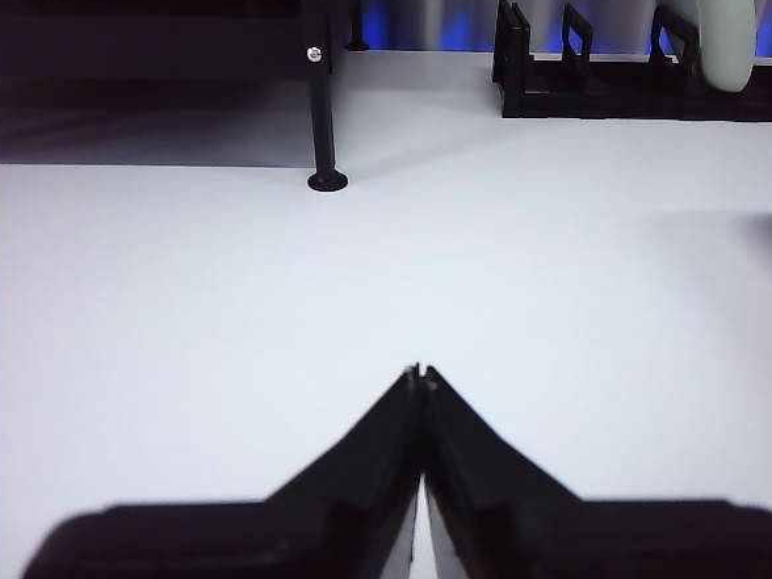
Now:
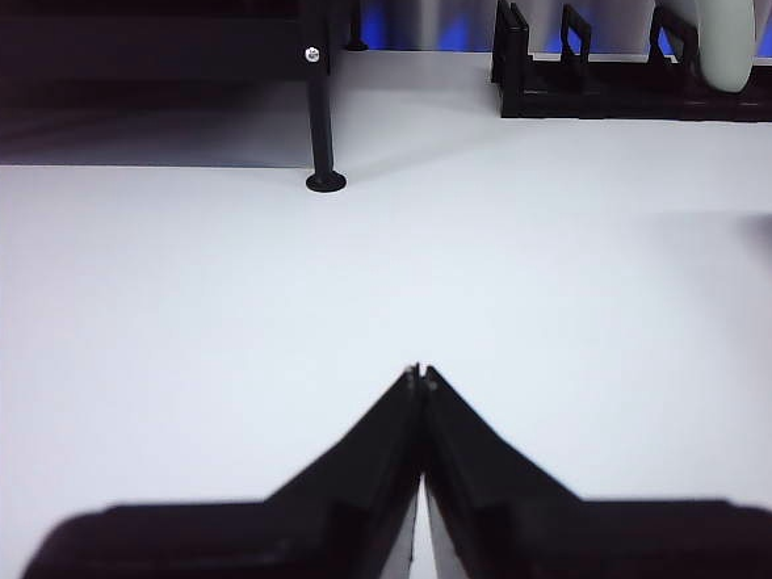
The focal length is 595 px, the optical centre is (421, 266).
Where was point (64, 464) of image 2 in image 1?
[68, 461]
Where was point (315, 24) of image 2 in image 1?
[317, 24]
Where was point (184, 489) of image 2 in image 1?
[187, 486]
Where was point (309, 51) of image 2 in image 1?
[311, 51]
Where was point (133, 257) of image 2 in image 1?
[135, 256]
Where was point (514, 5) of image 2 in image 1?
[515, 5]
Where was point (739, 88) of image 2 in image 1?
[740, 88]
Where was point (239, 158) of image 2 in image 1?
[241, 157]
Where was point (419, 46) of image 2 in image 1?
[421, 46]
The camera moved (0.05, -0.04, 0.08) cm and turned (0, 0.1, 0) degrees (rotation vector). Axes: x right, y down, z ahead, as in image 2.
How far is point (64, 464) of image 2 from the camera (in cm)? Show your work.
Match in image 1: (68, 461)
Lens distortion: small
Without the rotation = (68, 461) rotated by (0, -0.1, 0) degrees = (67, 461)
Disparity in x = 67 - 64 = 3 px, too small to triangulate
Estimated depth ≈ 24.0 cm
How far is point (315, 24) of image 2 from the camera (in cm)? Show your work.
Match in image 1: (317, 24)
Lens distortion: small
Without the rotation = (317, 24) rotated by (0, -0.1, 0) degrees = (316, 24)
Disparity in x = 316 - 315 = 1 px, too small to triangulate
Estimated depth ≈ 36.5 cm
